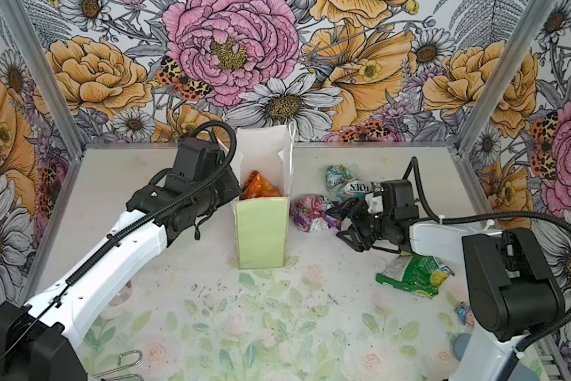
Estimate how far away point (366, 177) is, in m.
1.125
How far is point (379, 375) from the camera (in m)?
0.824
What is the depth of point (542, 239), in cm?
95.2
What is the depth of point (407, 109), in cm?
118.2
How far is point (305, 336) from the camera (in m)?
0.873
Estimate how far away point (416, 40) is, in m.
1.017
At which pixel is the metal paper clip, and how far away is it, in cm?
(109, 373), 82.6 cm
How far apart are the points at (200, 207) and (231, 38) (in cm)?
51.6
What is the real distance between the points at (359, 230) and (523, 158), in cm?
48.4
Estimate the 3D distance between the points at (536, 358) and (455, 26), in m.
0.768
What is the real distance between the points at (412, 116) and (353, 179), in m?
0.318
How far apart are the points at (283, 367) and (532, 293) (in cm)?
49.6
